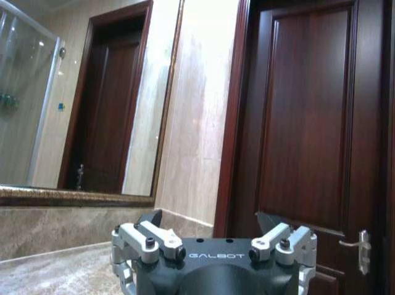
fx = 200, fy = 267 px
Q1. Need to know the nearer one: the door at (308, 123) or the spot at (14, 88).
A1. door at (308, 123)

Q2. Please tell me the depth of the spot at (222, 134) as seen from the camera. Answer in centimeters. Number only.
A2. 121.3

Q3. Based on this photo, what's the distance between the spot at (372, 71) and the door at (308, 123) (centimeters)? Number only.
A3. 34.3

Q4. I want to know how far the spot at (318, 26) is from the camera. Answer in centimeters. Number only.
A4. 115.9

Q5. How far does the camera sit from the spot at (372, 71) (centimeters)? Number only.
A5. 100.2

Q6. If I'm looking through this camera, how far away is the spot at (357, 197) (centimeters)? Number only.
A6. 95.7

